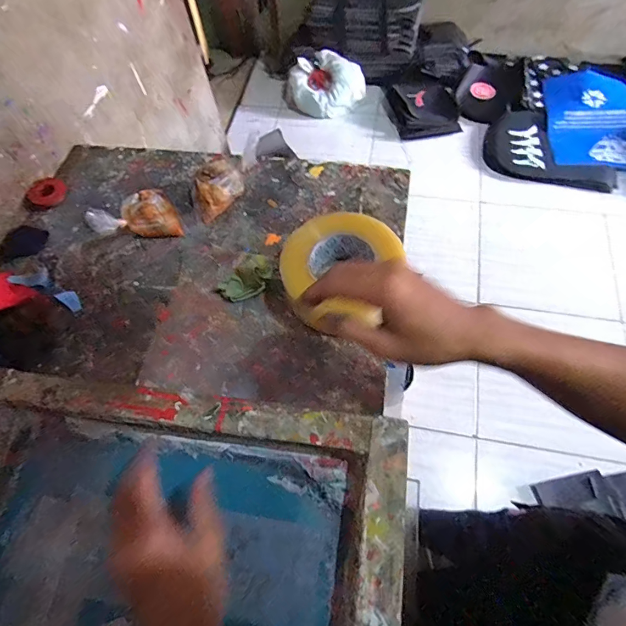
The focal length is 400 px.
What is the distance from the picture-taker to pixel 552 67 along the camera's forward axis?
4.719ft

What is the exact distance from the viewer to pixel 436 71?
1.41 meters

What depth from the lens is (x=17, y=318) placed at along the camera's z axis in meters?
0.52

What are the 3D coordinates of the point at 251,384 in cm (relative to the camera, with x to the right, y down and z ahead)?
(-7.1, 8.3, 46.5)

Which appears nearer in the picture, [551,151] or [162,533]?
[162,533]

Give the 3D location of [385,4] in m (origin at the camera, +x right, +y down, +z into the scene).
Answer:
(0.237, -1.005, 1.302)

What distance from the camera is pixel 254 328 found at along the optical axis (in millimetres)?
498

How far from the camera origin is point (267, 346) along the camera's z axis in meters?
0.48

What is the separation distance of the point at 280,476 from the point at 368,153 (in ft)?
4.31

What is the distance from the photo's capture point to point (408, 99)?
1428 mm

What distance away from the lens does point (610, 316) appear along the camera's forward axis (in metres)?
1.16

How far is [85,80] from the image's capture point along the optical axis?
2.187 feet

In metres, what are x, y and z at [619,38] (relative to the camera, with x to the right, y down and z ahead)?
(1.059, -0.949, 1.381)

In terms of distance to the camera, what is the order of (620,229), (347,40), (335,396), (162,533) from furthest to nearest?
1. (347,40)
2. (620,229)
3. (335,396)
4. (162,533)

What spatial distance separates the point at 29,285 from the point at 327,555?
1.640 feet

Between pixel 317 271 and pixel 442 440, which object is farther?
pixel 442 440

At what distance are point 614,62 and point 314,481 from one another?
6.042 feet

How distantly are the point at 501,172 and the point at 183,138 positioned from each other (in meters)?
1.05

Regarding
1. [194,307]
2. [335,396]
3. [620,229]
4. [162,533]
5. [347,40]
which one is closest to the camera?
[162,533]

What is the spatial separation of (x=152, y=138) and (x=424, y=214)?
864 mm

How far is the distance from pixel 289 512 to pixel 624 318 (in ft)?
3.97

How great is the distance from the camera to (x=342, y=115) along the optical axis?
147.7 centimetres

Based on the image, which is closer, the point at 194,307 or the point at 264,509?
the point at 264,509
